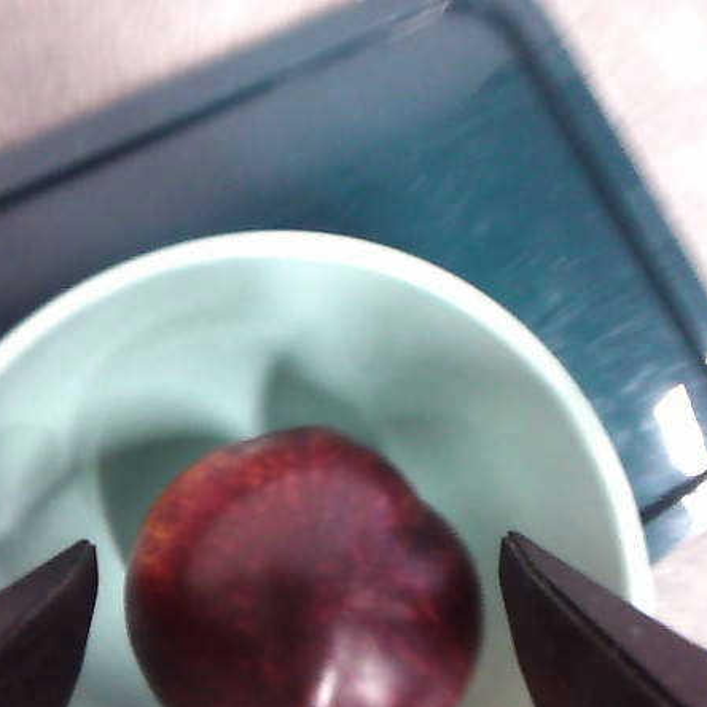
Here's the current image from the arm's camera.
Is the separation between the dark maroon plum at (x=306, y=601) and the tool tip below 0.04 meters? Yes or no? Yes
